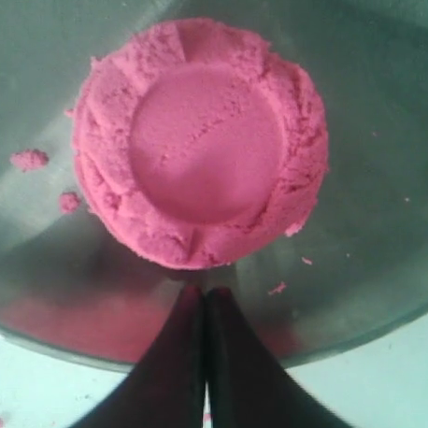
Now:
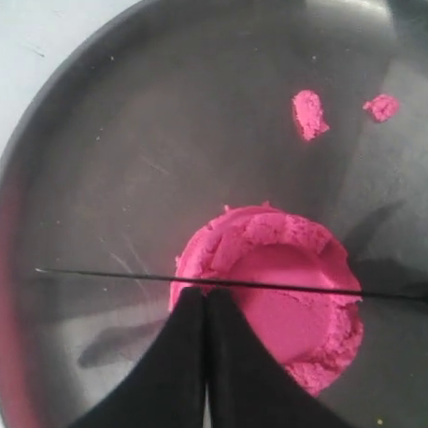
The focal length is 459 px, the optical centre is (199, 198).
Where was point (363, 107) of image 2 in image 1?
out of view
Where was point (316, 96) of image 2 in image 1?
out of view
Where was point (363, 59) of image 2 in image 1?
out of view
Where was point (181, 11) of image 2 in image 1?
out of view
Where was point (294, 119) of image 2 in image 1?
out of view
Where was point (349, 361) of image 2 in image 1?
moved
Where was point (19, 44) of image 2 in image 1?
out of view
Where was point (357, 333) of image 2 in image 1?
moved
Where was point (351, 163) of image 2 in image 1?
out of view
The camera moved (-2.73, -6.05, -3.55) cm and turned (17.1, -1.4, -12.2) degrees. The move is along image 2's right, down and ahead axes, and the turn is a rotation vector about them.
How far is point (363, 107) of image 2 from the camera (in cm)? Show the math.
Match in image 1: out of view, so can't triangulate
Depth ≈ 21.1 cm
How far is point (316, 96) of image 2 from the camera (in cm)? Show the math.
Match in image 1: out of view, so can't triangulate
Depth ≈ 20.7 cm
